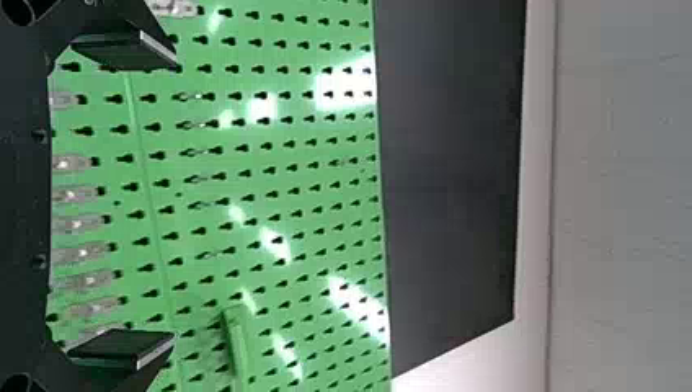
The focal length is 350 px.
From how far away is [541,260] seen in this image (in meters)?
1.384

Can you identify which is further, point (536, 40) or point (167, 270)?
point (536, 40)

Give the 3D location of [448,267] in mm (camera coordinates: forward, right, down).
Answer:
(1107, 323, 215)

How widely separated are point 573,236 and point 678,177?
37.6 centimetres

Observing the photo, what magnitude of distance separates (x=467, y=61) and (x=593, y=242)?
81.8 centimetres

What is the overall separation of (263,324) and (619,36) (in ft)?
4.396

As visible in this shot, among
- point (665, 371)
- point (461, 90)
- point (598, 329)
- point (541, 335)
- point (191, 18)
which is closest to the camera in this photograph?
point (191, 18)

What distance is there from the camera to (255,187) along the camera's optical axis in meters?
0.714

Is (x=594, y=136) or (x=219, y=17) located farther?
(x=594, y=136)

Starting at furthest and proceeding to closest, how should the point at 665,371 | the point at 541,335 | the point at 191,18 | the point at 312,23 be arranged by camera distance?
the point at 541,335
the point at 665,371
the point at 312,23
the point at 191,18

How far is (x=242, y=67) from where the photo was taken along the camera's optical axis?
67.0 cm

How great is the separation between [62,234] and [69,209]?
0.042 meters

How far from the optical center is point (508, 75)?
1.095 metres

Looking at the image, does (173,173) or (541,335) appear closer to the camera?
(173,173)

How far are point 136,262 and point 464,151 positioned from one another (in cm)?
88.9

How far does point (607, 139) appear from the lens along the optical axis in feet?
3.840

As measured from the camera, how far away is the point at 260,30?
67.7 centimetres

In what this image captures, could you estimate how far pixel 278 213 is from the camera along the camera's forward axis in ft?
2.441

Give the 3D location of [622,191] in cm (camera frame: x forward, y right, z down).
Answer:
(115.8, 92.0, -2.2)

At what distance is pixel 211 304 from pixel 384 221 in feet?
1.566

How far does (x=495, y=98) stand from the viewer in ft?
3.564

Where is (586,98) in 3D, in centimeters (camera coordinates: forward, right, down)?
(120.5, 83.4, -34.4)

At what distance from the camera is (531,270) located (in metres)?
1.359
